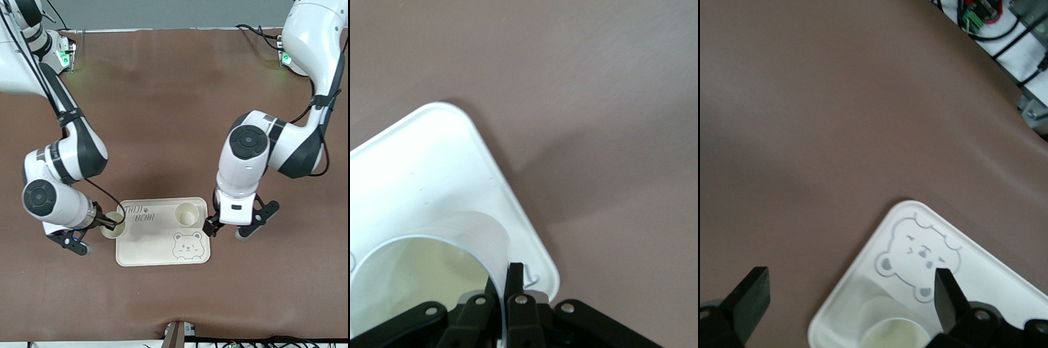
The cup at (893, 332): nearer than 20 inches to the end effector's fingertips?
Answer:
Yes
